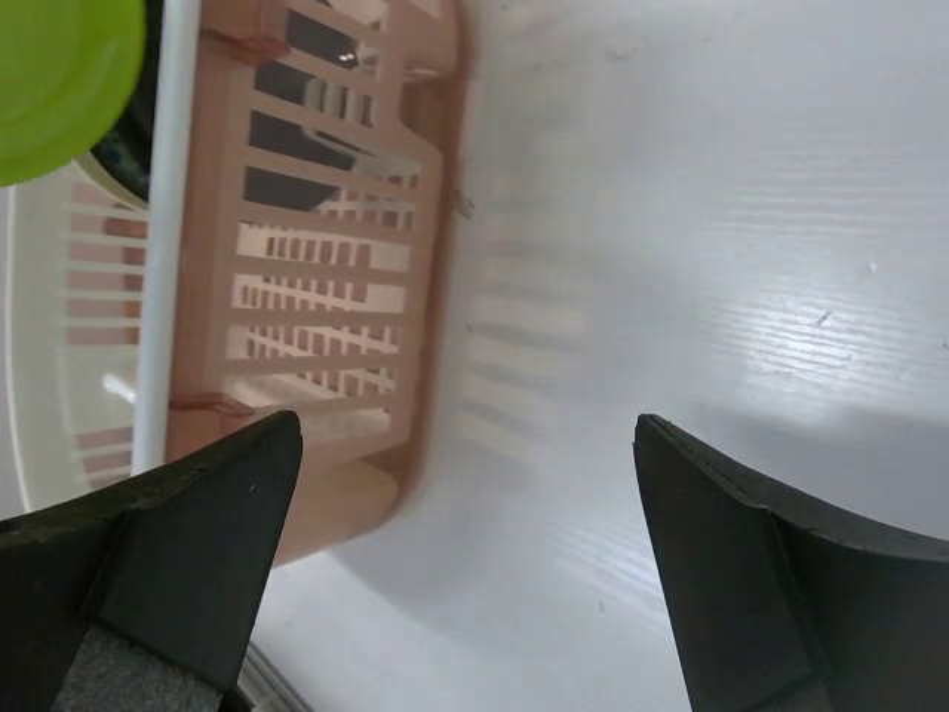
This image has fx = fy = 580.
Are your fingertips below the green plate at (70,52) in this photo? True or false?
True.
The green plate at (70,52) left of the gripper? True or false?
true
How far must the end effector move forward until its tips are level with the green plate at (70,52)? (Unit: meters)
About 0.16m, forward only.
